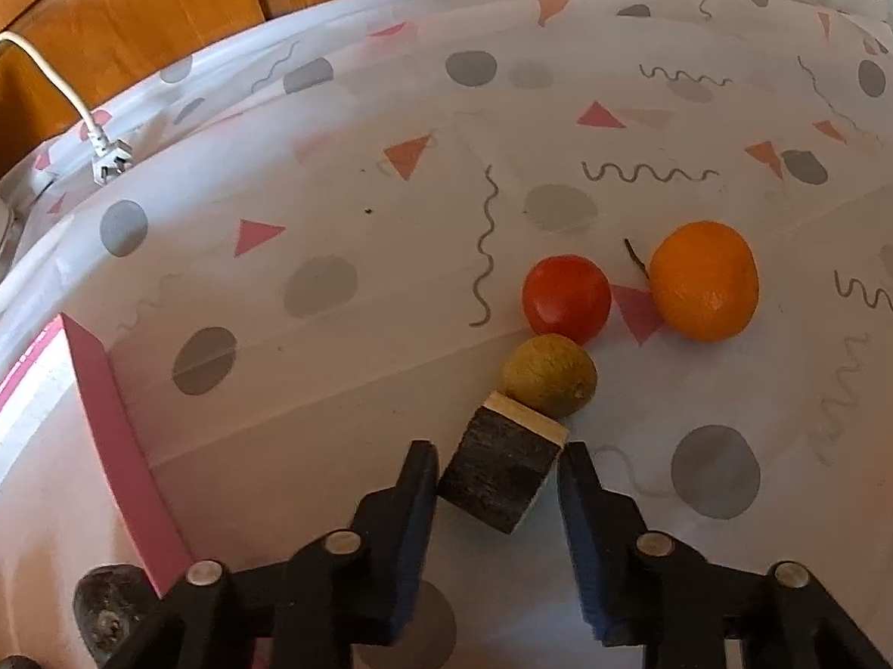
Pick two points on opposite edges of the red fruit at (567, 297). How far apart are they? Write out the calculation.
Actual size ≈ 2.8 cm
Endpoints: (523, 286), (609, 308)
Size in the image = √((609 − 523)² + (308 − 286)²) = 89 px
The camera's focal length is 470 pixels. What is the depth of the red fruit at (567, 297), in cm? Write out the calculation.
Depth = focal length × actual size / size in the image = 470 × 2.8 / 89 = 14.8 cm
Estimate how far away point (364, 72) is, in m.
0.230
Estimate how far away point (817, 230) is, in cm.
18.0
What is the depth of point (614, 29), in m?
0.261
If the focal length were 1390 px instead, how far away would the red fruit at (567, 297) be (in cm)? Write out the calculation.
Depth = focal length × actual size / size in the image = 1390 × 2.8 / 89 = 43.7 cm
